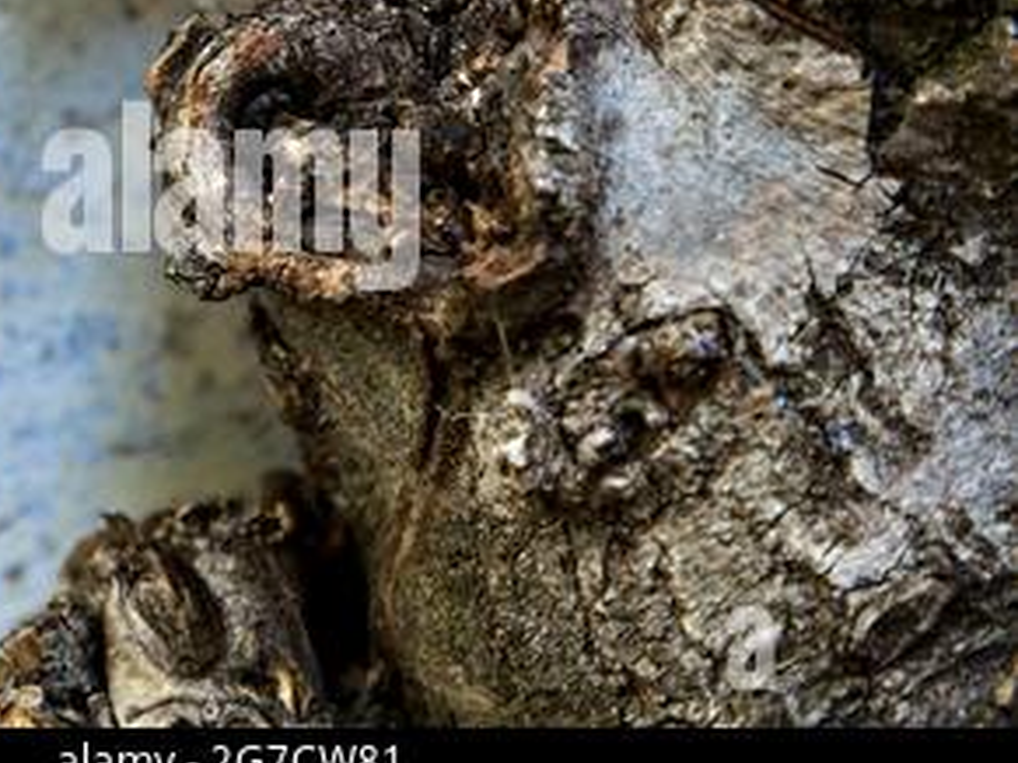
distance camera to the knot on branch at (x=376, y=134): 41.7 centimeters
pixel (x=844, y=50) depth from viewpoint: 41.6 centimeters
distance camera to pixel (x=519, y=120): 41.3 centimeters
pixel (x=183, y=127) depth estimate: 41.9 centimeters
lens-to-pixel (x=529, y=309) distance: 41.2 centimeters
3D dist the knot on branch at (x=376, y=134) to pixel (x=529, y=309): 2.8 centimeters
